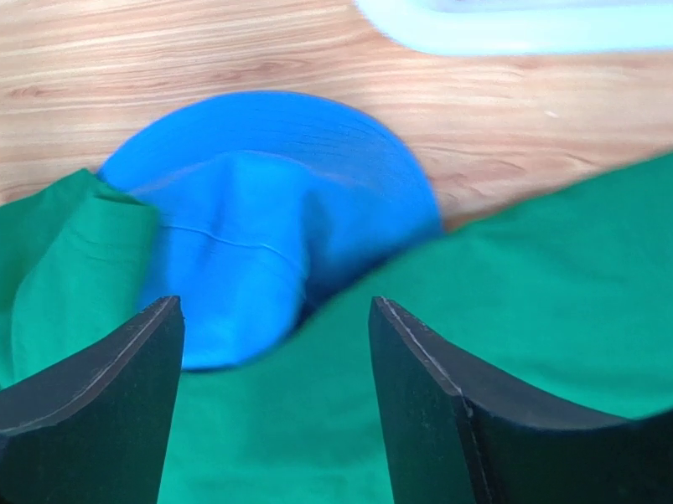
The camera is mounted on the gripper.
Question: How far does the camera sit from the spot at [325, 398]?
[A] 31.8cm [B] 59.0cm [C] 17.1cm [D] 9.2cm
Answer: [A]

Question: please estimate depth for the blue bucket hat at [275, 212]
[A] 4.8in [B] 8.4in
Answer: [B]

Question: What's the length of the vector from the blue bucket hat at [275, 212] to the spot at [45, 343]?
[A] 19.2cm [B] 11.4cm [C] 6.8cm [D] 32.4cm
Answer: [B]

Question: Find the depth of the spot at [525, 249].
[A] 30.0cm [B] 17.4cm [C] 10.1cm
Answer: [A]

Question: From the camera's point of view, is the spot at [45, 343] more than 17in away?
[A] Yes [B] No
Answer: [B]

